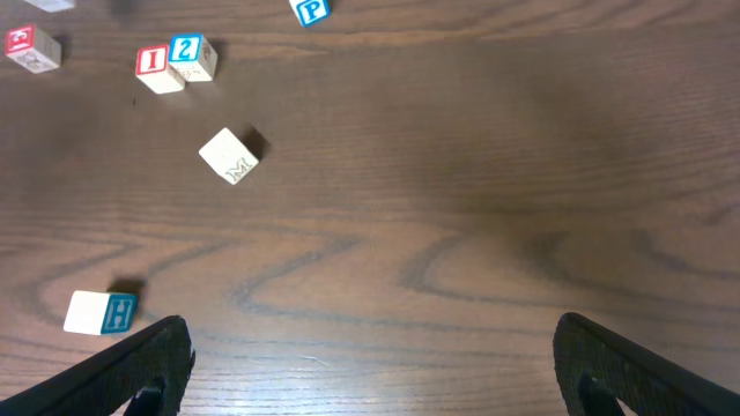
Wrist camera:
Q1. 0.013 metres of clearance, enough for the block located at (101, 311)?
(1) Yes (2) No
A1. (2) No

